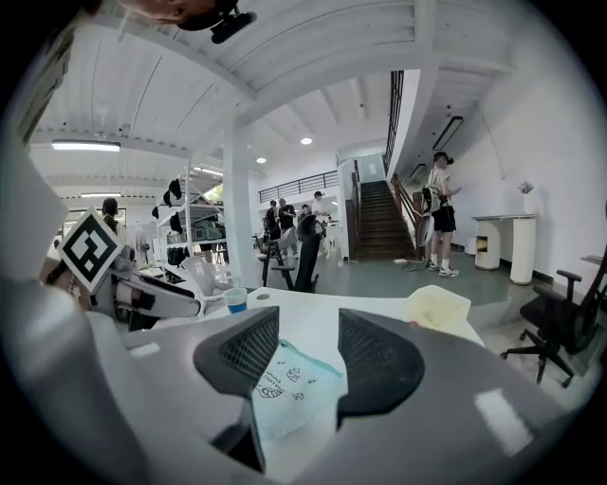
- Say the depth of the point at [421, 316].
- About 225 mm.
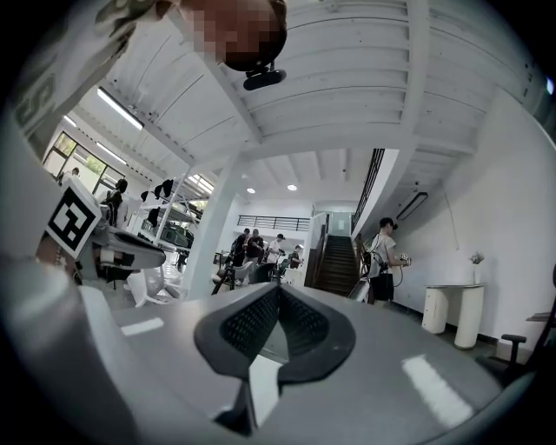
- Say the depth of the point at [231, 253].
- About 3821 mm.
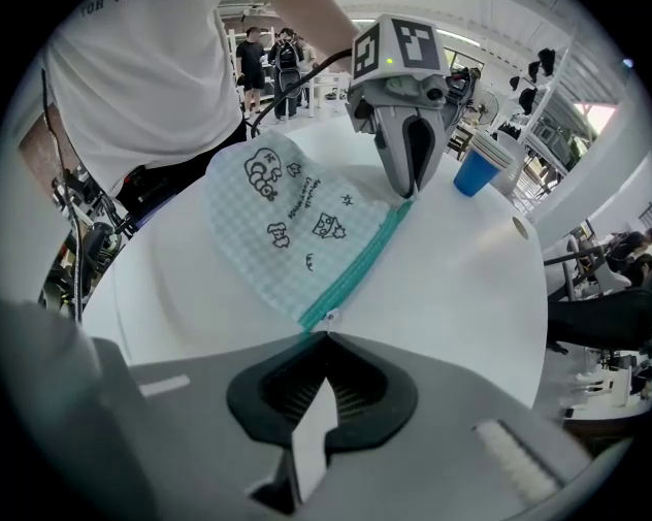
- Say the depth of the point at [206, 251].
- About 142 mm.
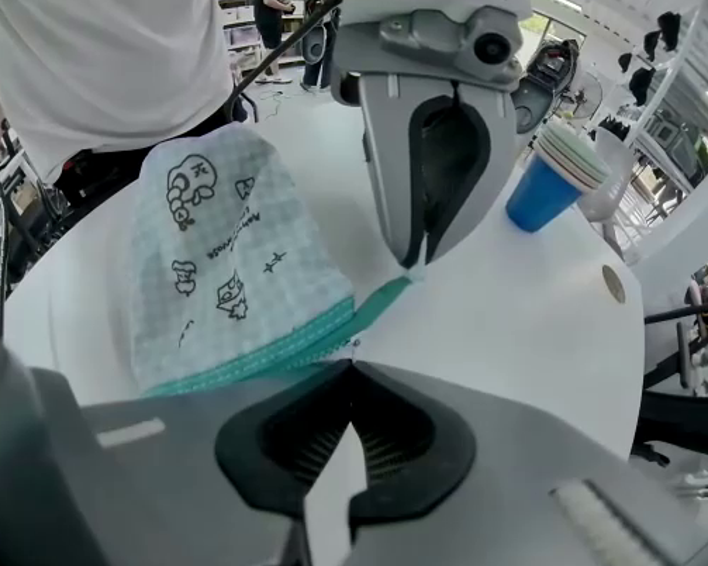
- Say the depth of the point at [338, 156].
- About 212 mm.
